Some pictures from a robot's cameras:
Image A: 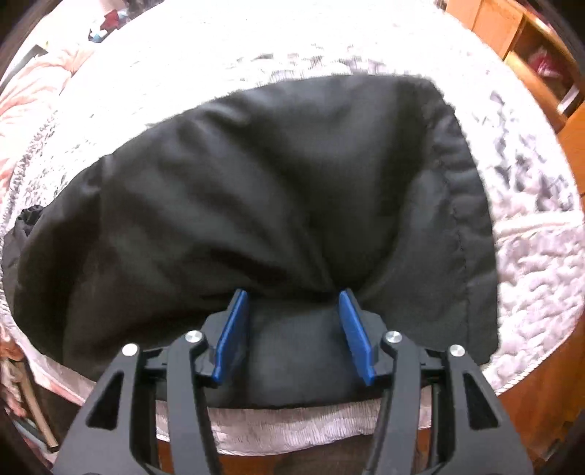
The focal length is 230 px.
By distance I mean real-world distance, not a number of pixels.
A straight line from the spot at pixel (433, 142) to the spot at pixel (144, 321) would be twenty-one centimetres long.
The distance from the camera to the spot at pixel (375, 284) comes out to eleven centimetres.
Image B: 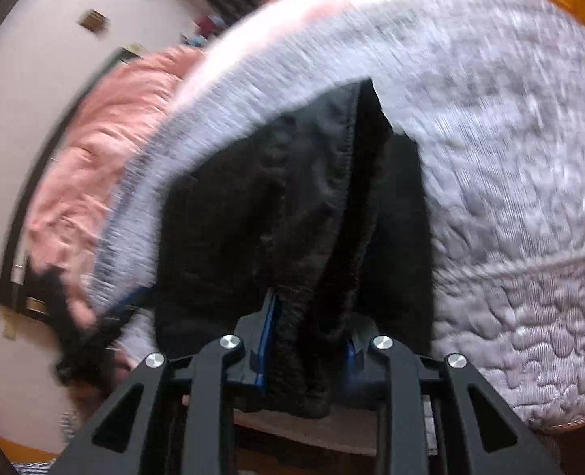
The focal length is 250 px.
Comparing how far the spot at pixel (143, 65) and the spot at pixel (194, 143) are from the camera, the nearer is the spot at pixel (194, 143).
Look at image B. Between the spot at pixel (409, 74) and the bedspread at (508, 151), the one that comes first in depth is the bedspread at (508, 151).
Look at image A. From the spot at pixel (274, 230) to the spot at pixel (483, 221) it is thirteen centimetres.
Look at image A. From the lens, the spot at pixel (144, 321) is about ten centimetres away.
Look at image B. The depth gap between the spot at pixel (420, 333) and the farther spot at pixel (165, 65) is eighty-four centimetres.
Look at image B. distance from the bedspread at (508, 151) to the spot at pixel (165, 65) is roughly one hundred forty-nine centimetres
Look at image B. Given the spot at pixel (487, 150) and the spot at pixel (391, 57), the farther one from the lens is the spot at pixel (391, 57).
